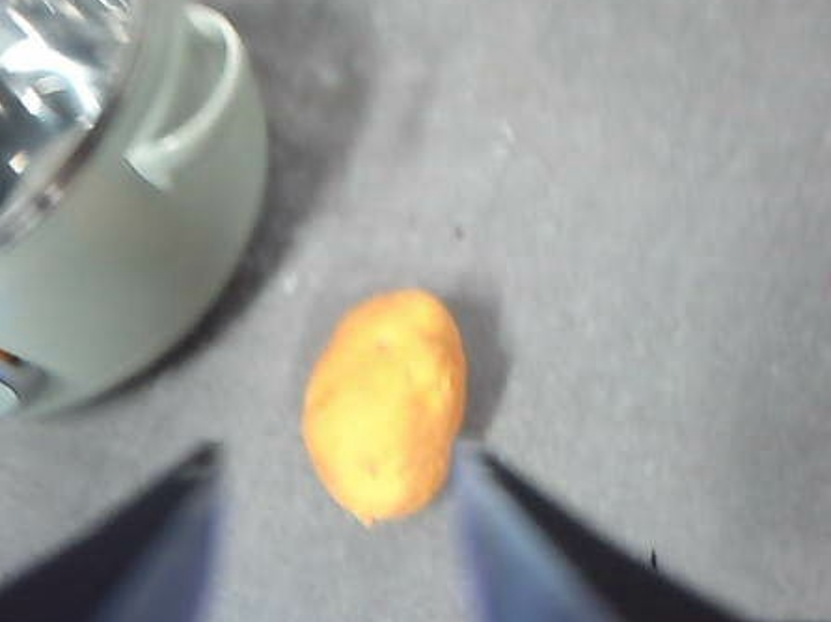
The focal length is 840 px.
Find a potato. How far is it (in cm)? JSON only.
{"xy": [384, 401], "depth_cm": 32.0}
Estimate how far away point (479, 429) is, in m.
0.360
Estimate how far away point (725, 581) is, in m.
0.308
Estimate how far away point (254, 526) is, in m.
0.376
